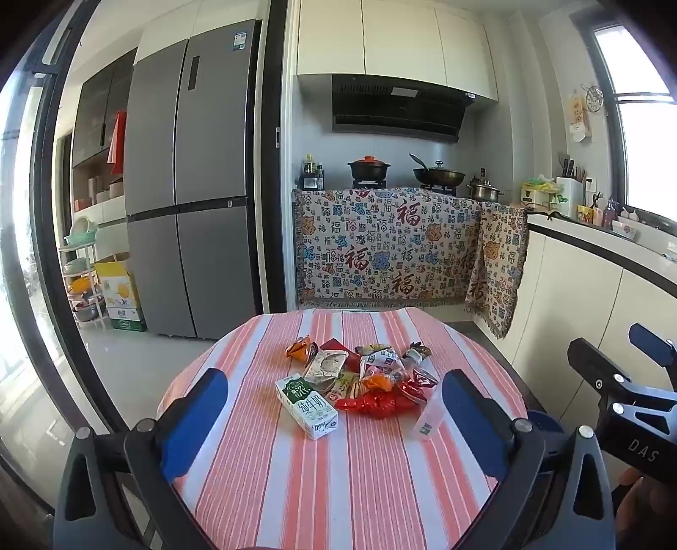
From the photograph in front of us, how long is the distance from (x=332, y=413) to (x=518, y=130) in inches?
69.12

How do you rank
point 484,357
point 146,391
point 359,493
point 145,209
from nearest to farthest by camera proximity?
point 359,493
point 484,357
point 146,391
point 145,209

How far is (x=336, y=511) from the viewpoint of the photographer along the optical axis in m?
0.231

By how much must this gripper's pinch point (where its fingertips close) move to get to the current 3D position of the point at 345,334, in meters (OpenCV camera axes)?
(0.028, 0.067, 0.498)

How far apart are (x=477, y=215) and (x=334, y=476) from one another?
1333mm

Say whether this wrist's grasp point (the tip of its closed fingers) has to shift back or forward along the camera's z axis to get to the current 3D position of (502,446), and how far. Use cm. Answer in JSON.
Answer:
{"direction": "back", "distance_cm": 7.1}

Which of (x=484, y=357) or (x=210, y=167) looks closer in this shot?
(x=484, y=357)

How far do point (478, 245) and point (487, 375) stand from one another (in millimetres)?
949

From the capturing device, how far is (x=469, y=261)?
4.150ft

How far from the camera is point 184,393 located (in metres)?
0.408

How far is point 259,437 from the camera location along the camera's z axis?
33.8 centimetres

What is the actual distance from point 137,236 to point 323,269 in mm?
1118

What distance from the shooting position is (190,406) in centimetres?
8.5

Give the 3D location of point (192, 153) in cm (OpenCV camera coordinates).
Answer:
(-71.2, -70.2, 103.3)

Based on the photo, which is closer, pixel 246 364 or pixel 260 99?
pixel 246 364

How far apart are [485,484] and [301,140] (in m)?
1.780

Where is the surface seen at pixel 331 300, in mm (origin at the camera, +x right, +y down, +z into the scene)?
(-15, 39, 1349)

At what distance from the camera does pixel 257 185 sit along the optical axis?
1.082 meters

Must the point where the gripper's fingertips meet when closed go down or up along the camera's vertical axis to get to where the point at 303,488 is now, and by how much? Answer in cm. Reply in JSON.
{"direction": "down", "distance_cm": 21.6}

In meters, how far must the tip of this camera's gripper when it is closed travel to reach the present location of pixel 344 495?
0.253

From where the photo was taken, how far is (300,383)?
41.1 centimetres

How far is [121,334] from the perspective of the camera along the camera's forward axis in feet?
4.712

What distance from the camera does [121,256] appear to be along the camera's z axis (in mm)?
1476

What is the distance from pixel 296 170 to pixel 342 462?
1328mm

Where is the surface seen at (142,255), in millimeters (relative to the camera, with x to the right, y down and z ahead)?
(-1122, -216, 1216)

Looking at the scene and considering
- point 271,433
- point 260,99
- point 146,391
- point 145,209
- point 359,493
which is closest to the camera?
point 359,493

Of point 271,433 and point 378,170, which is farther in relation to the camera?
point 378,170
